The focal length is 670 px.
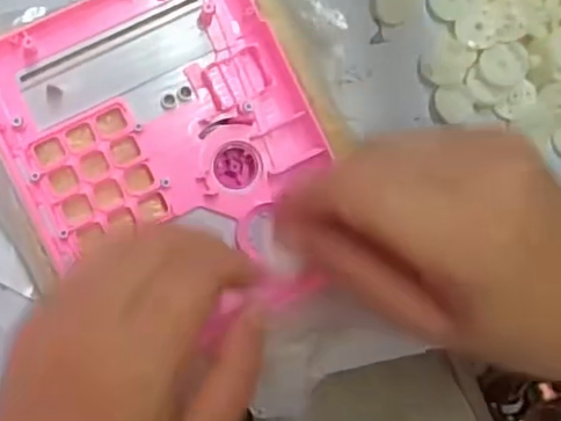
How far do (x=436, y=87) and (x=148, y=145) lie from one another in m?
0.16

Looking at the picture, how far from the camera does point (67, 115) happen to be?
0.967ft

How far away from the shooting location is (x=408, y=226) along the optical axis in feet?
0.68

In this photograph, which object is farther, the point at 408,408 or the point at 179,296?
the point at 408,408

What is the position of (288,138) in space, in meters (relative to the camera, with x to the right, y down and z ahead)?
(0.003, -0.034, 0.318)

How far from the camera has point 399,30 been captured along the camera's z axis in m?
0.36

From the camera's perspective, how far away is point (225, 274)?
24.4 cm

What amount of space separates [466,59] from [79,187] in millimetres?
210

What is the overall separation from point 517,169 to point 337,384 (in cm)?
24.6

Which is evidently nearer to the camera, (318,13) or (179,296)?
(179,296)

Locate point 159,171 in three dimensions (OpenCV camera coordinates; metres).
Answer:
(-0.056, -0.018, 0.307)

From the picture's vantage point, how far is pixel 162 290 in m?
0.22

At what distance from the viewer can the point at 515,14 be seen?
1.172ft

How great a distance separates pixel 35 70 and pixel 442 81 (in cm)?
21.0

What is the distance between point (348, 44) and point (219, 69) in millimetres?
82

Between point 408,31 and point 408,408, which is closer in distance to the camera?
point 408,31

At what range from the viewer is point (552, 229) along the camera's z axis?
0.22 metres

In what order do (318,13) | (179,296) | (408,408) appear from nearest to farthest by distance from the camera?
(179,296)
(318,13)
(408,408)

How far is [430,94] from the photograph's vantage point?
36.3cm

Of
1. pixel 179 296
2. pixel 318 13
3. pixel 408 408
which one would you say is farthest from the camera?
pixel 408 408

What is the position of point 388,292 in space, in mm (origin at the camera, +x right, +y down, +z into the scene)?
(36, 27, 240)

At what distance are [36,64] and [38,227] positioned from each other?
0.245ft

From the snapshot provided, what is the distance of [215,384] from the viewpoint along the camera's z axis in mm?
238
